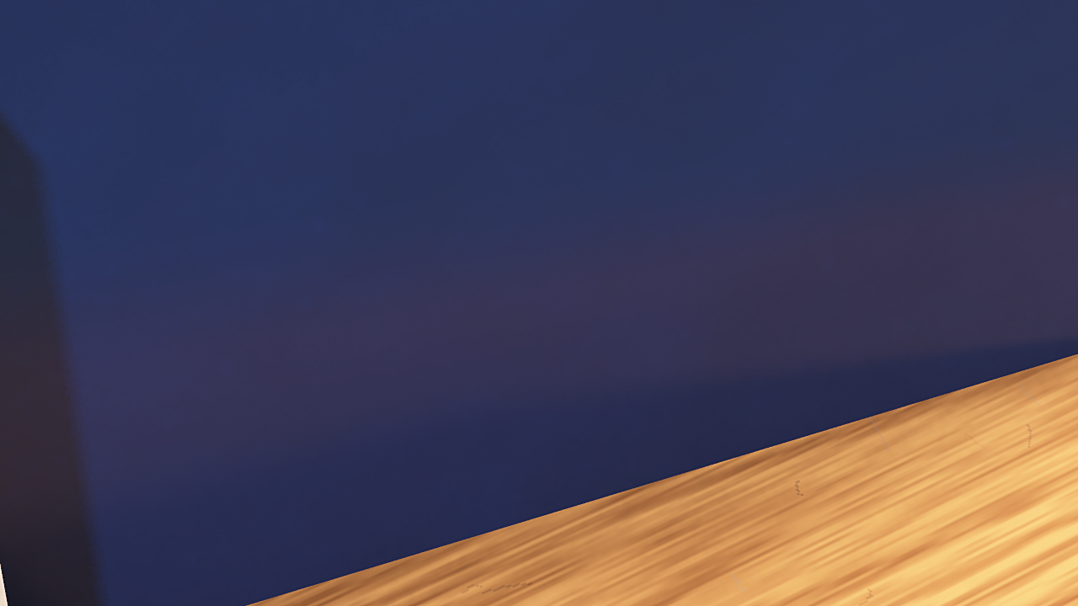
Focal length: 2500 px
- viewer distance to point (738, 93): 563 mm
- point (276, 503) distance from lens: 591 mm
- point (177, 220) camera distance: 520 mm
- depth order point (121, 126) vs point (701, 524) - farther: Point (701, 524)
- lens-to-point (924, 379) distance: 663 mm
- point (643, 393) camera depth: 620 mm
